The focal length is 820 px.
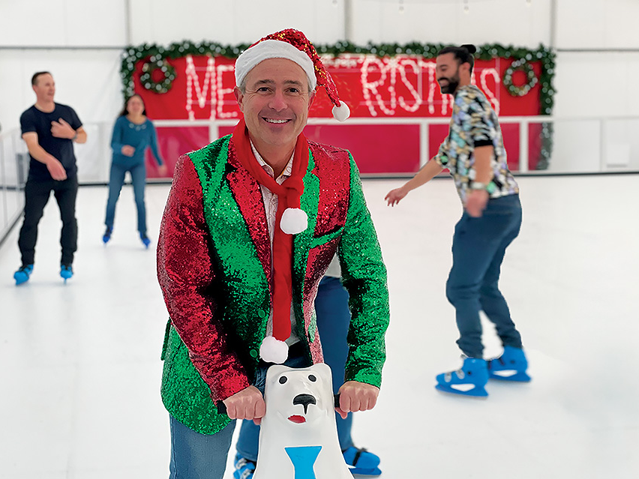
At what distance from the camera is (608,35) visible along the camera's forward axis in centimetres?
1623

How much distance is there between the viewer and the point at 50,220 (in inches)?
336

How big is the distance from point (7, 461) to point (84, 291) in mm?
2641

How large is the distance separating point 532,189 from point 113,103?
725 centimetres

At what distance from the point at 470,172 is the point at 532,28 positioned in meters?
13.8

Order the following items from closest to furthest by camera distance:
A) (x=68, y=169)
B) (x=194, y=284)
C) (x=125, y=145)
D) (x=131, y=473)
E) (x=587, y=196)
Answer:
1. (x=194, y=284)
2. (x=131, y=473)
3. (x=68, y=169)
4. (x=125, y=145)
5. (x=587, y=196)

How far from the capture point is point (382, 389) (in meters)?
3.22

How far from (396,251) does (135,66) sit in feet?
29.2

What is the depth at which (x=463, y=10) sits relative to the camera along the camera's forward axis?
15.5m

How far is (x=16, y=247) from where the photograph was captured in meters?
6.82

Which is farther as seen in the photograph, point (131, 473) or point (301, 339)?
point (131, 473)

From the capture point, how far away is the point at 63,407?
3.01m

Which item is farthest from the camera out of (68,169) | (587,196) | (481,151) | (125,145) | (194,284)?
(587,196)

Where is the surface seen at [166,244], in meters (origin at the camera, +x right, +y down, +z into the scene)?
(-0.26, 0.01, 1.39)

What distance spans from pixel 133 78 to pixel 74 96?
1053 mm

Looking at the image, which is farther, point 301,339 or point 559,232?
point 559,232

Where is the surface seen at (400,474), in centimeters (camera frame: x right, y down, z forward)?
(24, 70, 245)

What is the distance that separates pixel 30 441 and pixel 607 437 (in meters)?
1.91

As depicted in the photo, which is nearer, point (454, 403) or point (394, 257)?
point (454, 403)

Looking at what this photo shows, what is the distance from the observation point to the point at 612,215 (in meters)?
8.54

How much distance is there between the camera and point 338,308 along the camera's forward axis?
2.31 m

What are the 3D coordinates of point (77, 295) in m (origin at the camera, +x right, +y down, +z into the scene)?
(-1.48, 0.34, 4.95)

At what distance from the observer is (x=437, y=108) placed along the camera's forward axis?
15.2 metres
